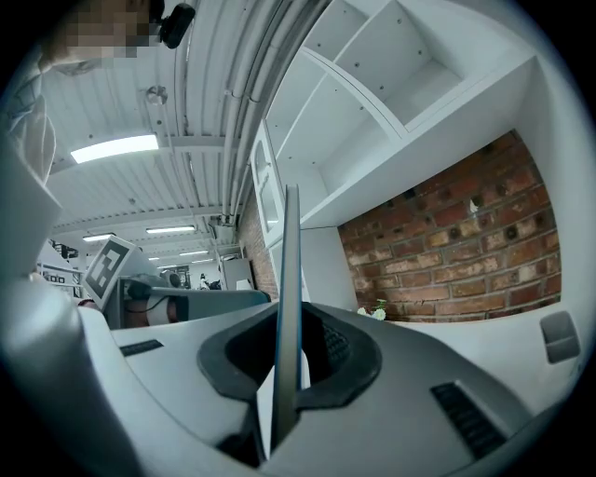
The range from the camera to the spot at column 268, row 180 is 63.6 centimeters.
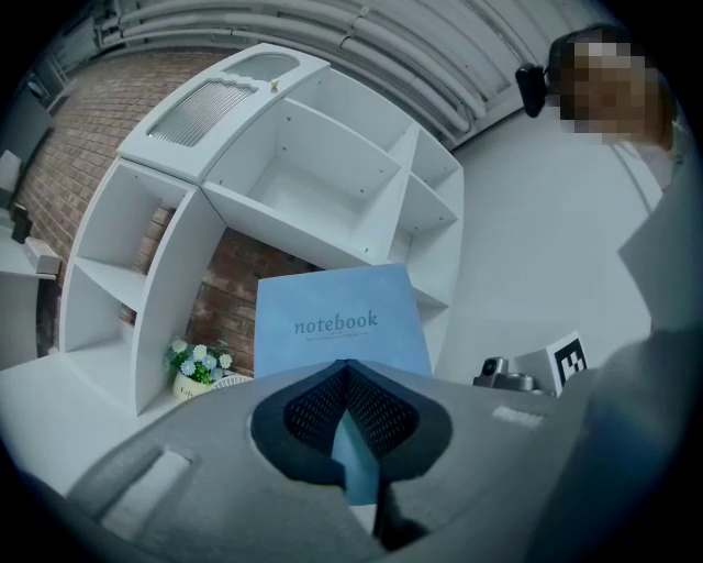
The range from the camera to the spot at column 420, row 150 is 58.0 centimeters.
